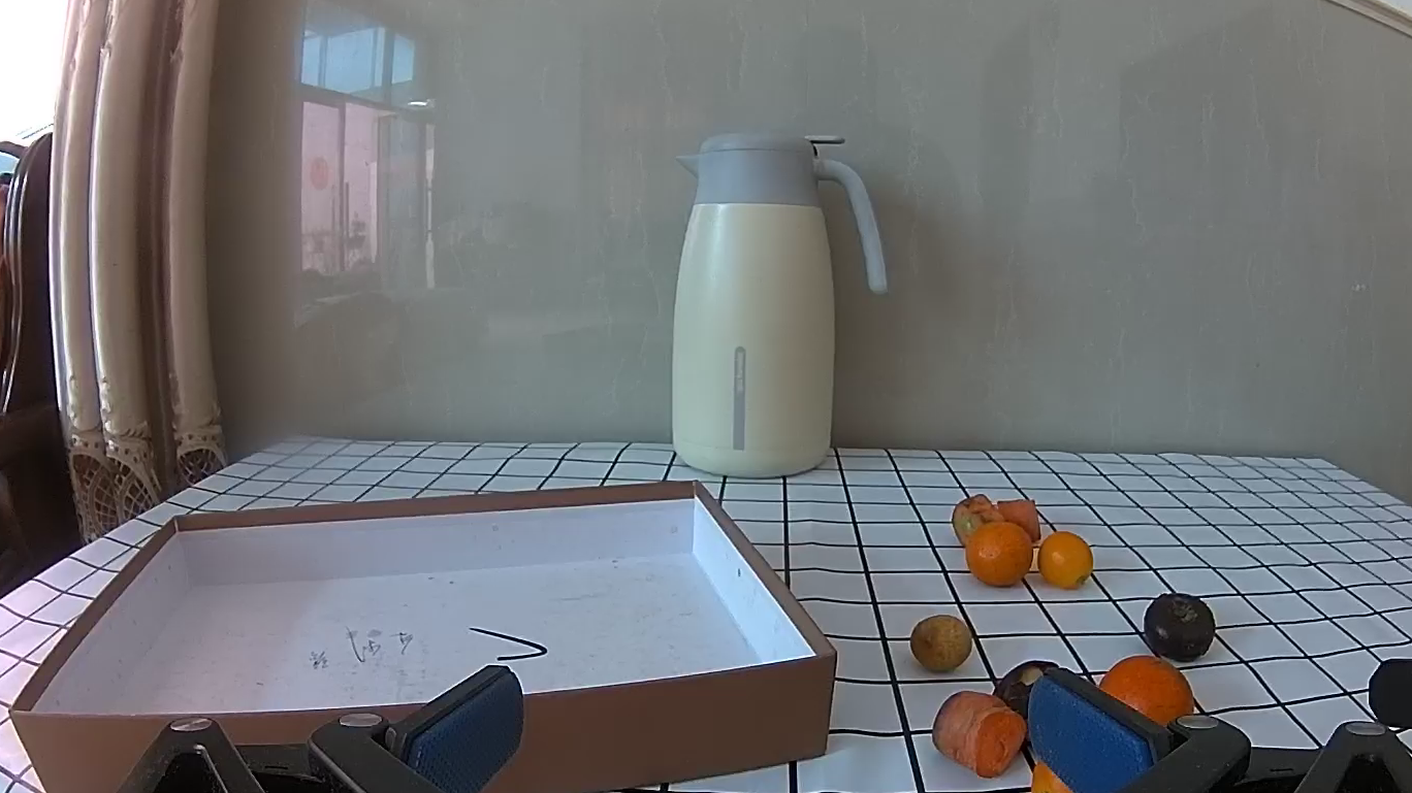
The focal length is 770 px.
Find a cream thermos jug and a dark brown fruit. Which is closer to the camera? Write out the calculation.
Cream thermos jug: at (753, 360), depth: about 59.1 cm
Dark brown fruit: at (1178, 625), depth: about 35.1 cm
Compare the depths: 35.1 < 59.1
Answer: dark brown fruit
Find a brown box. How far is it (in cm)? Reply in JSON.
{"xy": [404, 584], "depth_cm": 40.4}
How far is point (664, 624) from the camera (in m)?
0.388
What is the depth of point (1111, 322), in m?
0.705
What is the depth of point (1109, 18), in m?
0.612
